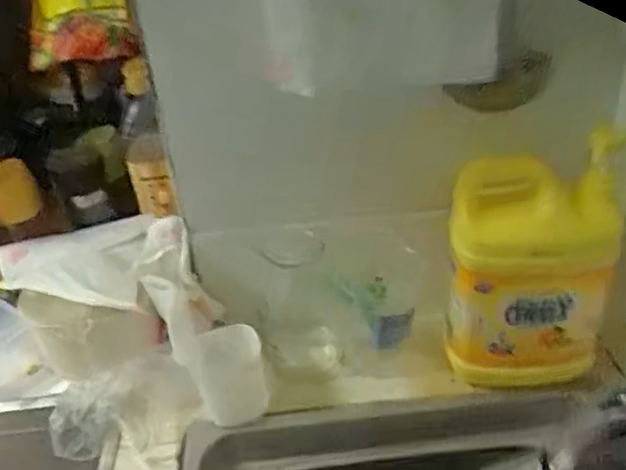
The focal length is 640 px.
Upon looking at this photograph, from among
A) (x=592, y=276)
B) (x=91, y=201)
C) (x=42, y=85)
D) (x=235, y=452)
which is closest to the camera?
(x=592, y=276)

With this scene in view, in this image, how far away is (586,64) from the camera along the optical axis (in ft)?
1.913

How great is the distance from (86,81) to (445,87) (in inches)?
18.16

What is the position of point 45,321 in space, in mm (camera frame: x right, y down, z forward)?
(-273, 88, 660)

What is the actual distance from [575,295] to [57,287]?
507mm

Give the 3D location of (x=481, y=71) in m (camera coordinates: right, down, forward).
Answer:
(0.142, -0.137, 0.535)

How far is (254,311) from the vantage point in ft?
2.351

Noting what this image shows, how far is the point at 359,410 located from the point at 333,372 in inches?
1.87

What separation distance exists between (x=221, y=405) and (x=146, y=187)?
10.36 inches

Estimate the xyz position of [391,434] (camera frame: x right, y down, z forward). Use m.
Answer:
(0.077, 0.194, 0.623)

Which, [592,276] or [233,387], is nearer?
[592,276]

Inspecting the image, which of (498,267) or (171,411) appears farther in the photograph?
(171,411)

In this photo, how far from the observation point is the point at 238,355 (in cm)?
62.8

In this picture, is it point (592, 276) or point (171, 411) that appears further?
point (171, 411)

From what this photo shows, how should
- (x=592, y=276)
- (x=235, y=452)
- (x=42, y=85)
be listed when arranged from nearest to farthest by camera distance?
1. (x=592, y=276)
2. (x=235, y=452)
3. (x=42, y=85)

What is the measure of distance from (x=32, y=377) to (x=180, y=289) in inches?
8.39

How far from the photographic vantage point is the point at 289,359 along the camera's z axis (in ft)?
2.220

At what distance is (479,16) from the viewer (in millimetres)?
463

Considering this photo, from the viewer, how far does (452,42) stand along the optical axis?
1.560ft

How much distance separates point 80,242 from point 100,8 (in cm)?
25.8

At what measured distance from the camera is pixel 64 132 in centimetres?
86.6

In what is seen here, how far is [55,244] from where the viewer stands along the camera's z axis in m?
0.748

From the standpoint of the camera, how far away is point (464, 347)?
2.043 ft
